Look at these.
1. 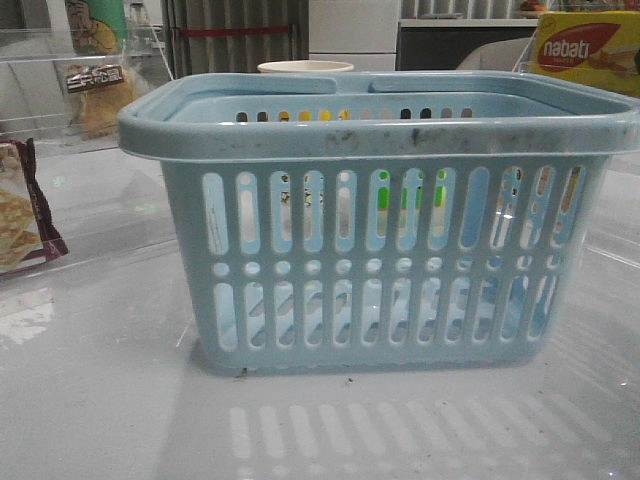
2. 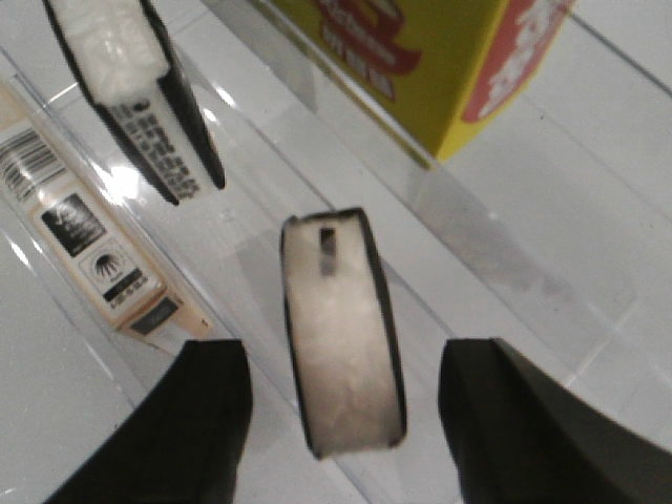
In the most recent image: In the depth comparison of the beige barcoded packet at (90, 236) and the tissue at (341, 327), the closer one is the tissue.
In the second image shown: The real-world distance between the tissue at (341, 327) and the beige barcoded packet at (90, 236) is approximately 116 millimeters.
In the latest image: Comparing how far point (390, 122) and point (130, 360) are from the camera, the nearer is point (390, 122).
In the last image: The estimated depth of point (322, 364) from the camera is 115 millimeters.
